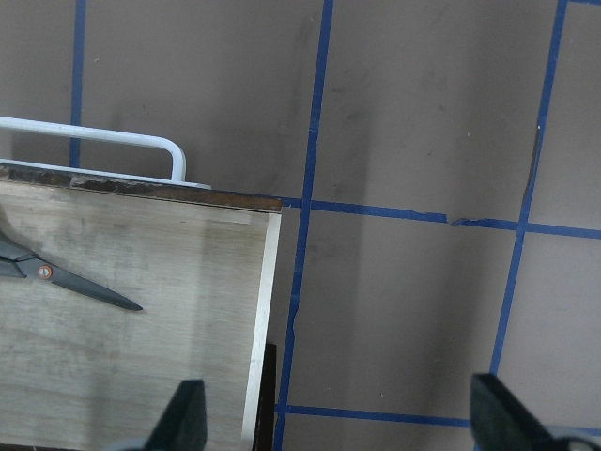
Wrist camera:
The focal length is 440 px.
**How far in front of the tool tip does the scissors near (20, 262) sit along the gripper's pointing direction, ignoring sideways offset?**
Roughly 181 millimeters.

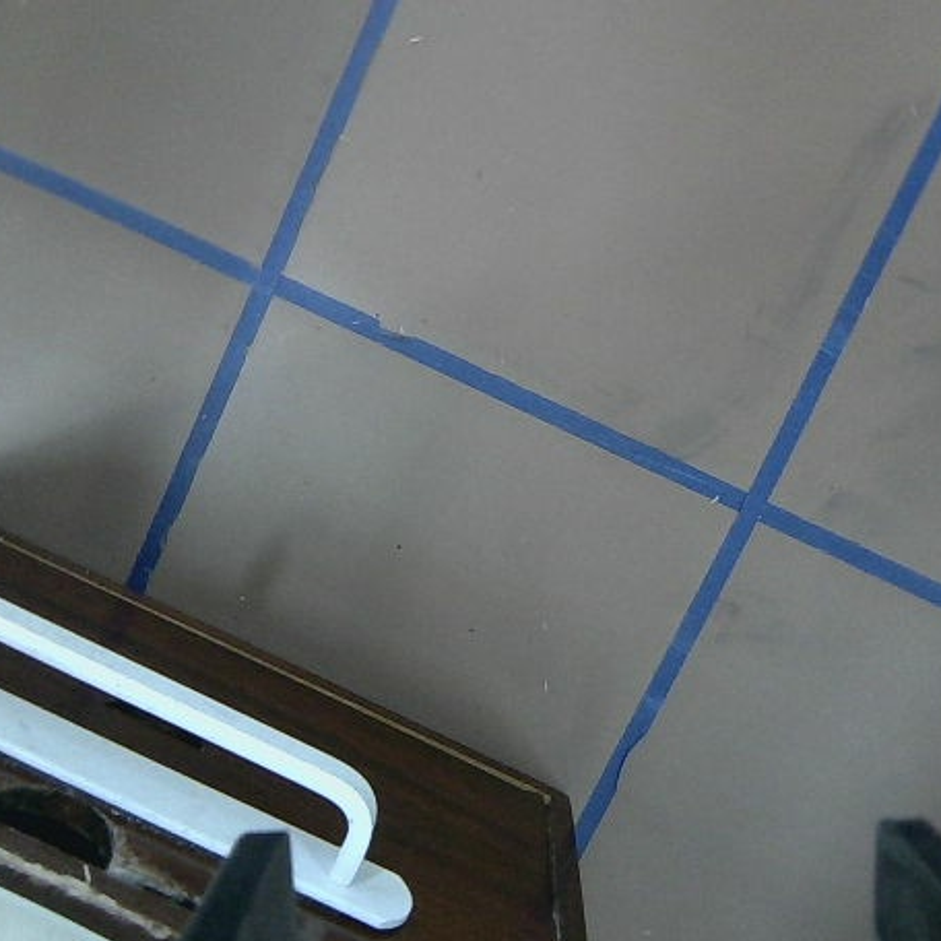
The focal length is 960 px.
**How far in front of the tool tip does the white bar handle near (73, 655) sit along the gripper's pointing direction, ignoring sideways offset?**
Roughly 122 millimeters.

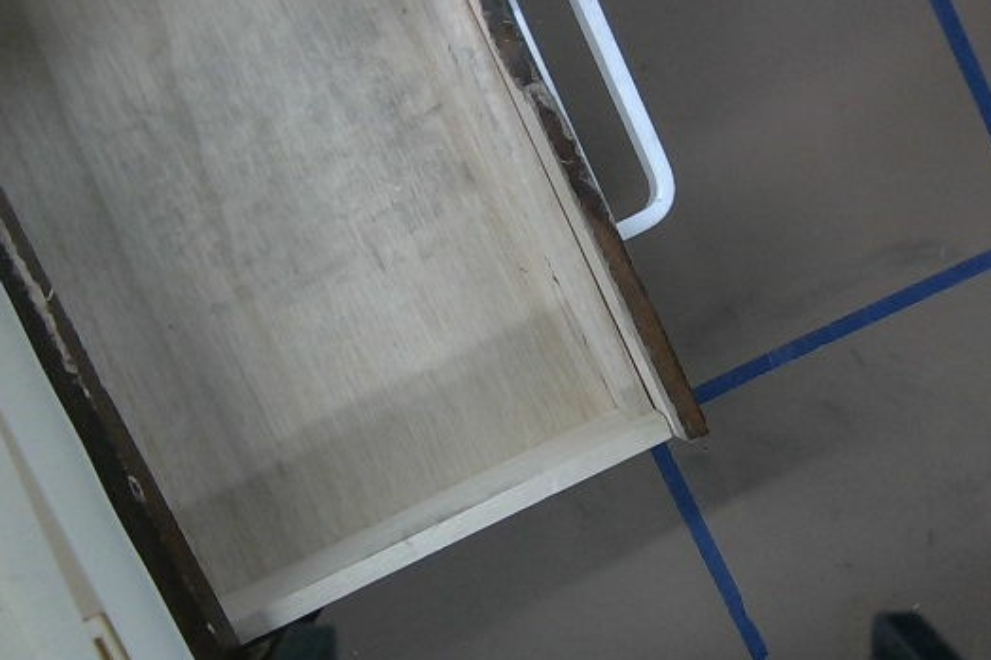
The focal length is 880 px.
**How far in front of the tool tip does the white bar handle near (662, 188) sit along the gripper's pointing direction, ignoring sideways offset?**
Roughly 191 millimeters.

